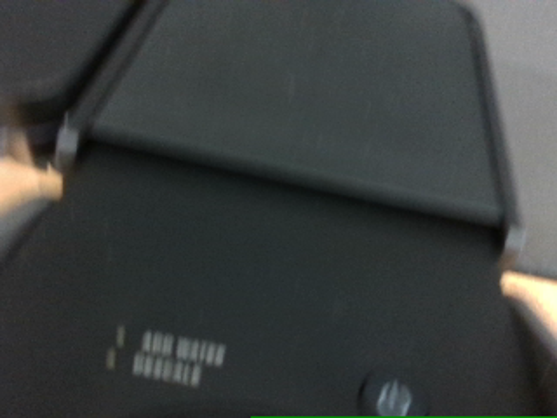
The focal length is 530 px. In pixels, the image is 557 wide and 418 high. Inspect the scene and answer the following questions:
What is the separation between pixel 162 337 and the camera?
100mm

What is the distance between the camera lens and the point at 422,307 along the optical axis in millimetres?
115

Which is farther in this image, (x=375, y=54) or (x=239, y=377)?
(x=375, y=54)

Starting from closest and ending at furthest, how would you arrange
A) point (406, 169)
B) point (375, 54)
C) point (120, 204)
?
point (120, 204) → point (406, 169) → point (375, 54)

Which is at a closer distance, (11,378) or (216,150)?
(11,378)

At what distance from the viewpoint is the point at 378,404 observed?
9.8cm

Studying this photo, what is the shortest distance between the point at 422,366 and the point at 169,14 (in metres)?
0.13

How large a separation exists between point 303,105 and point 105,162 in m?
0.06

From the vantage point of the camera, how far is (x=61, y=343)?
96mm

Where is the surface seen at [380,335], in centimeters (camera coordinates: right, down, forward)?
(1.9, 2.6, 10.9)

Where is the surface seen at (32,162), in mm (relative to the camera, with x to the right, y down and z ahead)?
(-78, -14, 164)

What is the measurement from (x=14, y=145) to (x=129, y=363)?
3.60 inches

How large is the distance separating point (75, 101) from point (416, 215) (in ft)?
0.33

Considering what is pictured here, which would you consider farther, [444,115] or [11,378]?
[444,115]

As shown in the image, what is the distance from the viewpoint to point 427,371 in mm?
105

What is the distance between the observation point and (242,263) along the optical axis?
4.51 inches

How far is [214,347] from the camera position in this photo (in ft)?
0.33

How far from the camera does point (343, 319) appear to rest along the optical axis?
0.359 ft

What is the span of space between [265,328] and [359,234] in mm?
35

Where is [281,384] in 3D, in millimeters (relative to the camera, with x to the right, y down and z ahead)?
(-1, 32, 98)

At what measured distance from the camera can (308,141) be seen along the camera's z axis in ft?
0.48

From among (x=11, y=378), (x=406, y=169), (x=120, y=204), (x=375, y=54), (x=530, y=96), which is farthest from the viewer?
(x=530, y=96)

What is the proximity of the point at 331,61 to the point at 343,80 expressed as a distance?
0.01 m
